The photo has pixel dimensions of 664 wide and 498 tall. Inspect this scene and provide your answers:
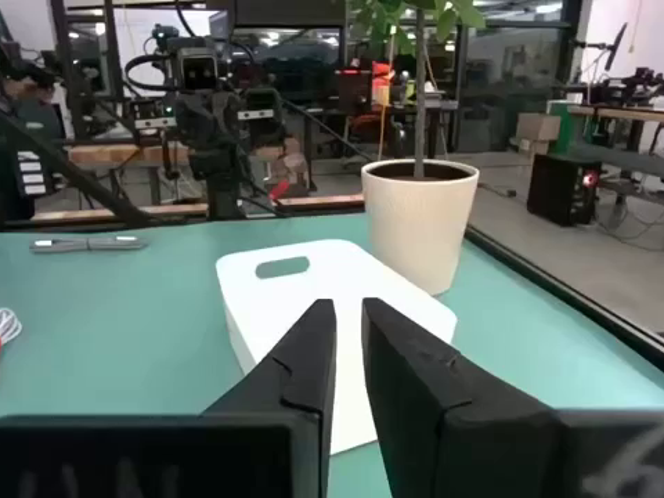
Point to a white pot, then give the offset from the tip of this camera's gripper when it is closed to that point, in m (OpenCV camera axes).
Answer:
(419, 220), offset (0.085, -0.047, 0.362)

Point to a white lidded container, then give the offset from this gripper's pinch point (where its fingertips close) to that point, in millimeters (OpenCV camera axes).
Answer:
(349, 274), offset (10, 7, 332)

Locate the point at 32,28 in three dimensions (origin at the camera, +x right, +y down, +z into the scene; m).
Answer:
(-2.090, -1.539, 3.005)

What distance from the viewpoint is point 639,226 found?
3.166m

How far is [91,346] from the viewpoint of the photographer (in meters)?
0.412

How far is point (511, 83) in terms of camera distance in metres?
4.761

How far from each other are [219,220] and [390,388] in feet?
2.259

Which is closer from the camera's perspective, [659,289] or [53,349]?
[53,349]

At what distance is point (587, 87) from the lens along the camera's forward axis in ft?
11.528

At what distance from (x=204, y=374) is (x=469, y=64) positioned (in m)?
4.909

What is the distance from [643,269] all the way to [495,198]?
1.427 m

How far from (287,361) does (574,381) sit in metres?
0.374

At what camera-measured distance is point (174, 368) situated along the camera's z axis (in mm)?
384

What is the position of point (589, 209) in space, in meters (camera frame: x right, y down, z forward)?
(1.845, -0.282, 3.262)

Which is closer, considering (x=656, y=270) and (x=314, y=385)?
(x=314, y=385)

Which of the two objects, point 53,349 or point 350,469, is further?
point 53,349

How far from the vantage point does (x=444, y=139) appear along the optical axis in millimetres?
4809

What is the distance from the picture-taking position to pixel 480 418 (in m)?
0.058

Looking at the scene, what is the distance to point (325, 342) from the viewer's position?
0.080 m
